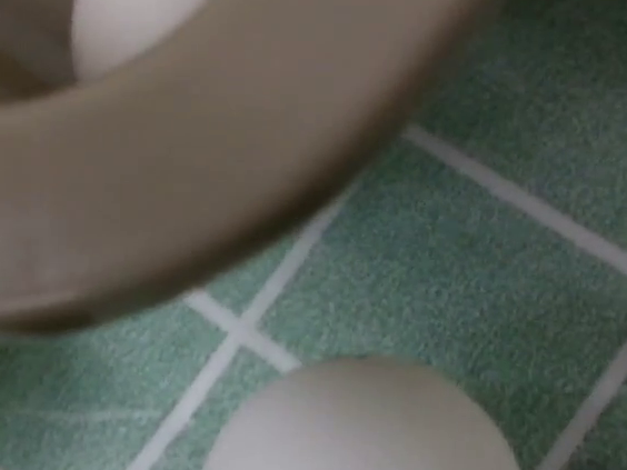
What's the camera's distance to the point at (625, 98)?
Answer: 0.161 m
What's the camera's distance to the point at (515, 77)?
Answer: 0.165 m
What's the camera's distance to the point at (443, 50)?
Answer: 0.068 m
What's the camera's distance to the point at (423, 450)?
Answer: 0.112 m
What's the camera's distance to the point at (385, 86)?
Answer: 0.066 m
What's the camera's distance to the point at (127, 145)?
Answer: 0.067 m
